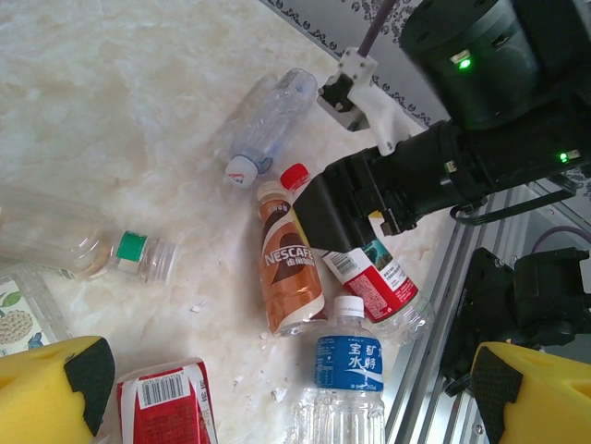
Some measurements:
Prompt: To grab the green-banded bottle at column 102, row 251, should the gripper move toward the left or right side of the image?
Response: left

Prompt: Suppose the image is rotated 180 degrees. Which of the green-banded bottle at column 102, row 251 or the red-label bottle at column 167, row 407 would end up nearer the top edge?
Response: the red-label bottle

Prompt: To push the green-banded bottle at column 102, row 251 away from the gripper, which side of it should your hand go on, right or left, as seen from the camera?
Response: right

